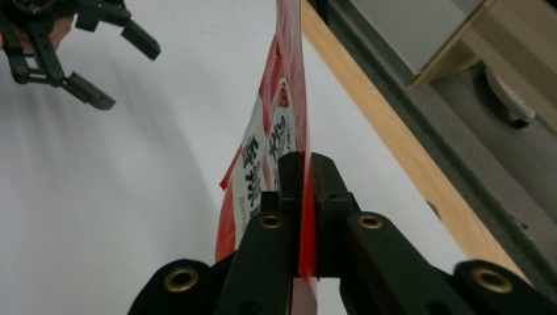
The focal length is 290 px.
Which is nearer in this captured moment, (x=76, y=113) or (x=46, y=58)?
(x=46, y=58)

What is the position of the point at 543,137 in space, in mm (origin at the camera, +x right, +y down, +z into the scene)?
(1447, -109, 1545)

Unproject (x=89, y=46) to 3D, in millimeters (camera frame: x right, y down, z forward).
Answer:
(-273, -161, 412)

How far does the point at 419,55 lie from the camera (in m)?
1.406

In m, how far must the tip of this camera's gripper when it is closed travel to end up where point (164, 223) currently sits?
0.253

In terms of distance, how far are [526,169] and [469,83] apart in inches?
21.99

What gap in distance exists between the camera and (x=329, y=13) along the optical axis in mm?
1673

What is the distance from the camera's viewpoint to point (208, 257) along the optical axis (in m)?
0.309

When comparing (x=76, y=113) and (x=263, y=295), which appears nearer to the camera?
(x=263, y=295)

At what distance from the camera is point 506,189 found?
130.6 cm

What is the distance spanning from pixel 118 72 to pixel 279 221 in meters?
0.421

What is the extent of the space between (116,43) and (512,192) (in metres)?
1.627

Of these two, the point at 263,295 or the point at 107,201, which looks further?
the point at 107,201

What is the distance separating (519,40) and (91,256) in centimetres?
146.5

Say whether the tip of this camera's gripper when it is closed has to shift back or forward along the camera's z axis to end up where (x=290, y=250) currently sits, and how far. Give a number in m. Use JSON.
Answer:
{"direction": "back", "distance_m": 0.048}

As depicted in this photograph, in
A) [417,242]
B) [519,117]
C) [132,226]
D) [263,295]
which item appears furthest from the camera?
[519,117]

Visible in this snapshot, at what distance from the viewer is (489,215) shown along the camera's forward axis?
1.214 metres

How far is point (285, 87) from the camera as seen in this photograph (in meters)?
0.127

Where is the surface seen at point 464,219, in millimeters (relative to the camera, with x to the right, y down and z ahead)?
(289, 97, 439)

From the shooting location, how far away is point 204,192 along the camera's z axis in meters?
0.345

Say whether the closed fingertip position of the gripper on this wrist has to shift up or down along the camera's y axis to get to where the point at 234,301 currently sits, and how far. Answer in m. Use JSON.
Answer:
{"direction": "down", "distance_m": 0.018}

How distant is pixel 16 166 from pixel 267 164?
0.317 meters

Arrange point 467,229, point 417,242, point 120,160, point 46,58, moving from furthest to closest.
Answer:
point 467,229 → point 417,242 → point 120,160 → point 46,58

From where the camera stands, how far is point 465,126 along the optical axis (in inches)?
57.05

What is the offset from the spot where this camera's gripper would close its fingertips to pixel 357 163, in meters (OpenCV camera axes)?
(0.109, 0.003, 0.307)

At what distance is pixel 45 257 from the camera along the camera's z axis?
0.906 feet

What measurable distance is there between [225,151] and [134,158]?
0.110m
